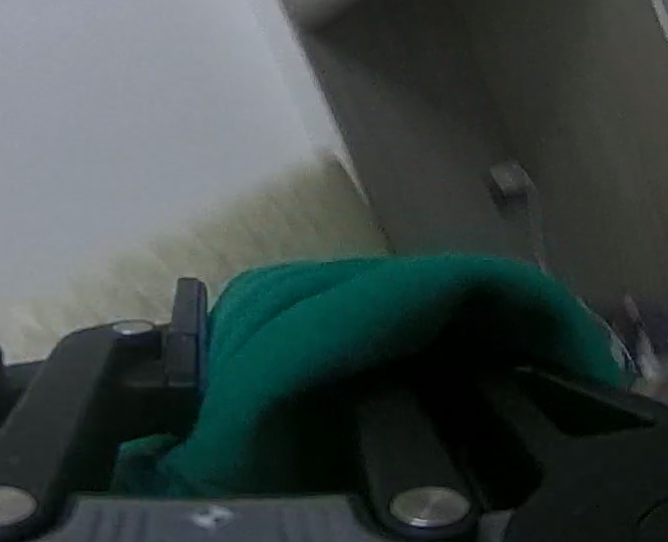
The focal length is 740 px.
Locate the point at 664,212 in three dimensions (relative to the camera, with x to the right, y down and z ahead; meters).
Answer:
(0.628, -0.083, 1.287)

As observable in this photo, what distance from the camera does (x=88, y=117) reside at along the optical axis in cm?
110.7

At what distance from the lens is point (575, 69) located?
1283mm

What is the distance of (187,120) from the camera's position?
119.9 cm

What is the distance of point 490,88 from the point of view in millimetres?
1436

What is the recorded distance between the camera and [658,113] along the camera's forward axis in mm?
1206

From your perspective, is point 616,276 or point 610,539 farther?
point 616,276

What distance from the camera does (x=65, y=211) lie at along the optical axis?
3.563ft

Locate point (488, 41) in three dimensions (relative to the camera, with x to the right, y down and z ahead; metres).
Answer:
(0.317, -0.444, 1.388)

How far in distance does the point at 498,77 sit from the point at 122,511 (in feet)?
4.77

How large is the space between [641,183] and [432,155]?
1.400 feet

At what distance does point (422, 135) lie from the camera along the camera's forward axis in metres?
1.44

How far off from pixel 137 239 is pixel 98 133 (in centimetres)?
18.4

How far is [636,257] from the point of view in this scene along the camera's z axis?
53.96 inches

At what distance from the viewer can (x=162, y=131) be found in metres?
1.17

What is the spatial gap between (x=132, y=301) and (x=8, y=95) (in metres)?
0.38

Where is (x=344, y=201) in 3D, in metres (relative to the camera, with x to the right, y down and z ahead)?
(0.019, -0.124, 1.314)

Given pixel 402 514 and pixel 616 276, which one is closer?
pixel 402 514

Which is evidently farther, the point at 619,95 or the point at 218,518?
the point at 619,95

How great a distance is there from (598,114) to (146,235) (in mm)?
847

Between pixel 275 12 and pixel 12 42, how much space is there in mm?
473
